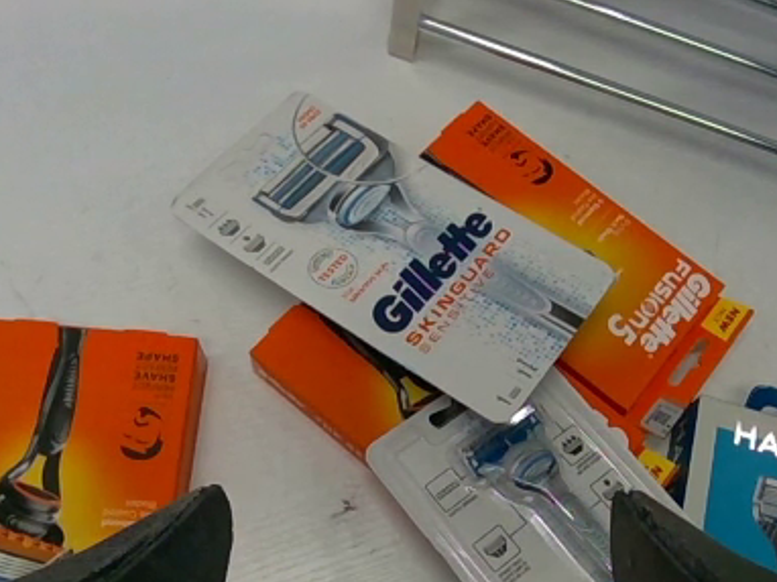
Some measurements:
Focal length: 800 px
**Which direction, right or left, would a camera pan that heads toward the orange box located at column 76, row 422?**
left

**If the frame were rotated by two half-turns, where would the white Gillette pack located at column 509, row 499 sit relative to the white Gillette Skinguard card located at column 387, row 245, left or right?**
right

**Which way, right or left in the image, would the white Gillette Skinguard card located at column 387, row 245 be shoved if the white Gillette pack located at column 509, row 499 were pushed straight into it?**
left

